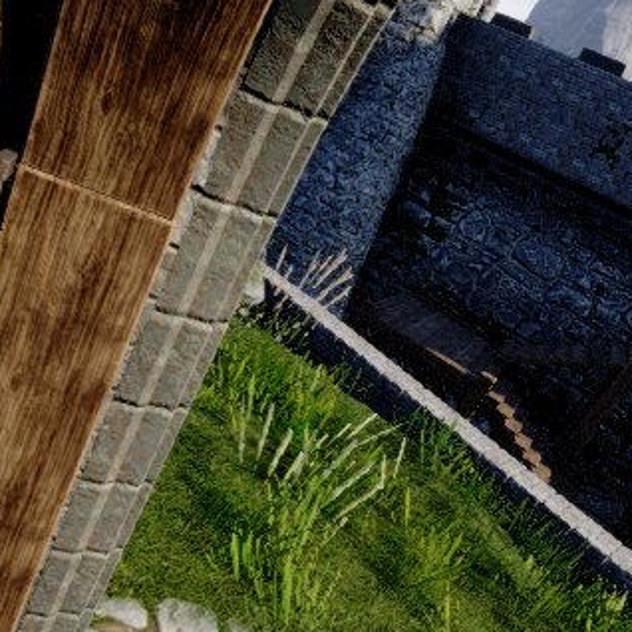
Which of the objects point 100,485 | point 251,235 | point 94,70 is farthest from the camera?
point 100,485

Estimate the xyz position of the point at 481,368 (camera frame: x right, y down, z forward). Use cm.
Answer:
(373, 122, 1491)

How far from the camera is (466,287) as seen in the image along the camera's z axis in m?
19.1

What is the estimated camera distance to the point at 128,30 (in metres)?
1.38

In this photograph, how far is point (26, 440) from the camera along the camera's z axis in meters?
1.86

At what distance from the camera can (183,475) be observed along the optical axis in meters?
4.25

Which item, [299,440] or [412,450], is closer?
[299,440]

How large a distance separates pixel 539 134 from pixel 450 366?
23.9 ft

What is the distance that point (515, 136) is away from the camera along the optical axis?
689 inches

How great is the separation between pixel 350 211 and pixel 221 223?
1575cm

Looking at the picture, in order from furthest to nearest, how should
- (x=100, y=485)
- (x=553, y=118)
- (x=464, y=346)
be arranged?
1. (x=553, y=118)
2. (x=464, y=346)
3. (x=100, y=485)

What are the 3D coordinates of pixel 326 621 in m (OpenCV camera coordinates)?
(0.05, 1.82, 3.75)

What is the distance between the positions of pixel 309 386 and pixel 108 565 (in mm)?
4169

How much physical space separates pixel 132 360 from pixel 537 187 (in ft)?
57.7

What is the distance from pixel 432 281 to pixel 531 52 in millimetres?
6539

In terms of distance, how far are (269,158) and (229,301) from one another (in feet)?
1.63

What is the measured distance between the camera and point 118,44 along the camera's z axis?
140 centimetres

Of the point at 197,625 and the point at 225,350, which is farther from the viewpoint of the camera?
the point at 225,350

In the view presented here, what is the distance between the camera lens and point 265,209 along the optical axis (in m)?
1.91

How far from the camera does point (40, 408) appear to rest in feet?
5.97

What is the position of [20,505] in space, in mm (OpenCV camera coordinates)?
(-954, 612, 1960)

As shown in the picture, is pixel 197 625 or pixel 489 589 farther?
pixel 489 589

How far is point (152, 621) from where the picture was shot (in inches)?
123
